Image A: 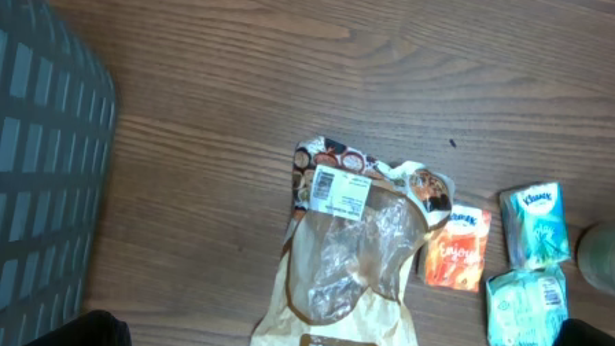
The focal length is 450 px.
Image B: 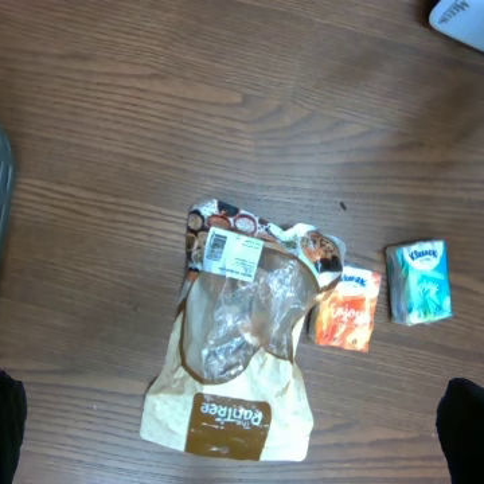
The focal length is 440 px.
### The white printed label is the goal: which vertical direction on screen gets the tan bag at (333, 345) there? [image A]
Up

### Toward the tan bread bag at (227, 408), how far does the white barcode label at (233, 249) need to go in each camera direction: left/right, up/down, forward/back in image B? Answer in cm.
0.5 cm left / 13.6 cm down / 0.5 cm back

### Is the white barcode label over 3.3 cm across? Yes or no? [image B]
Yes

